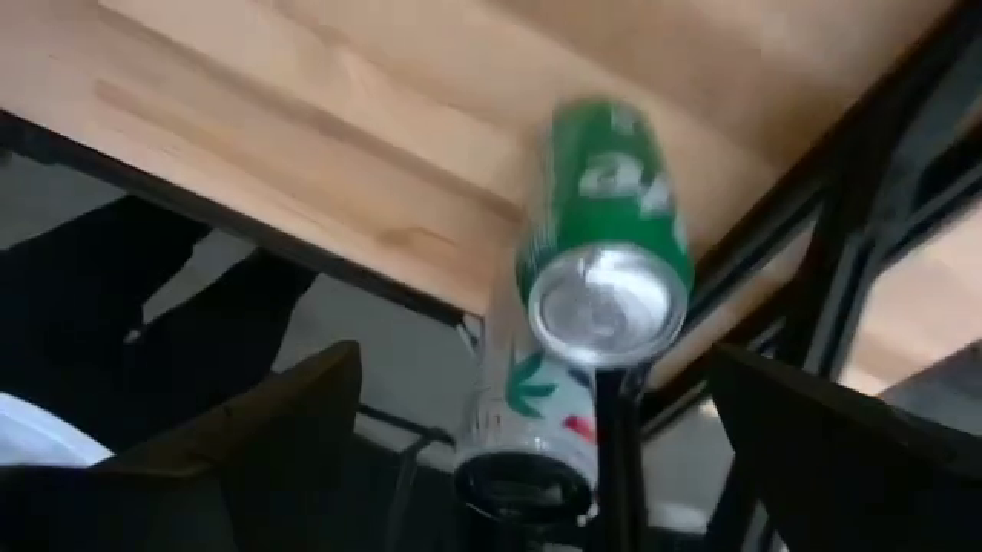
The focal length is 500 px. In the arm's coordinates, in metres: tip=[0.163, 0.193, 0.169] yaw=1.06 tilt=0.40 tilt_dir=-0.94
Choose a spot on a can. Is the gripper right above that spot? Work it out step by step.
Can: pixel (602, 259)
Going straight down, the gripper lands at: (586, 75)
Gap right in the picture: about 0.012 m
Gap up in the picture: about -0.018 m
Picture right, in the arm's axes = (cos(yaw), sin(yaw)) = (cos(1.06), sin(1.06)) = (0.489, 0.872)
Picture up, in the arm's axes = (-sin(yaw), cos(yaw)) = (-0.872, 0.489)
Move = gap right * picture right + gap up * picture up = 0.012 * (0.489, 0.872) + (-0.018) * (-0.872, 0.489) = (0.022, 0.002) m
Goal = tip + move = (0.163, 0.193) + (0.022, 0.002) = (0.185, 0.195) m
Distance to move = sqrt(0.022^2 + 0.002^2) = 0.022 m
Lined up (within 0.02 m)? 0.022 >= 0.02, so no
